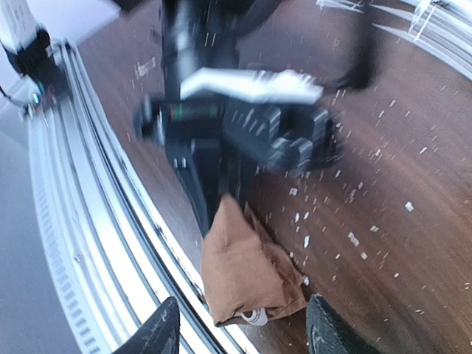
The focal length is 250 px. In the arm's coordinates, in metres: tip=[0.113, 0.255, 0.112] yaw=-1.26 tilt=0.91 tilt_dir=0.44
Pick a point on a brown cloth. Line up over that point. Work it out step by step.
Brown cloth: pixel (249, 274)
Going straight down, the gripper lands at: (256, 306)
Offset right in the picture ≈ -0.004 m
Offset up in the picture ≈ 0.020 m
Picture right, in the arm's axes = (cos(yaw), sin(yaw)) = (cos(-1.26), sin(-1.26)) = (0.306, -0.952)
Picture up, in the arm's axes = (-sin(yaw), cos(yaw)) = (0.952, 0.306)
Move = offset right · picture right + offset up · picture up = -0.004 · (0.306, -0.952) + 0.020 · (0.952, 0.306) = (0.018, 0.010) m
Goal = tip + move = (0.113, 0.255) + (0.018, 0.010) = (0.131, 0.265) m
Distance to move = √(0.018² + 0.010²) = 0.021 m
Lined up before moving (within 0.02 m)? 0.021 ≥ 0.02, so no
